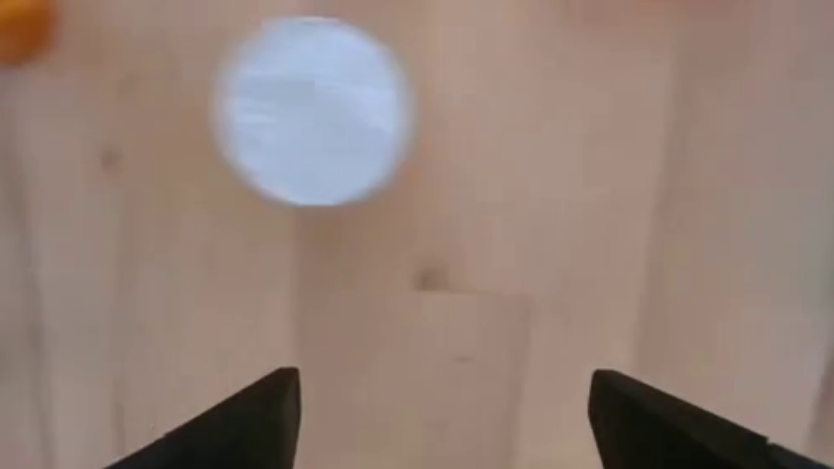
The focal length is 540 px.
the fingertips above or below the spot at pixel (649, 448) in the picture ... above
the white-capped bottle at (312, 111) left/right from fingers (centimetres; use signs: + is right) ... -3.0
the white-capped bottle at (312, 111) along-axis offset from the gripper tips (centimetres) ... 3.8
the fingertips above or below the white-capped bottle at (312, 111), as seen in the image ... below
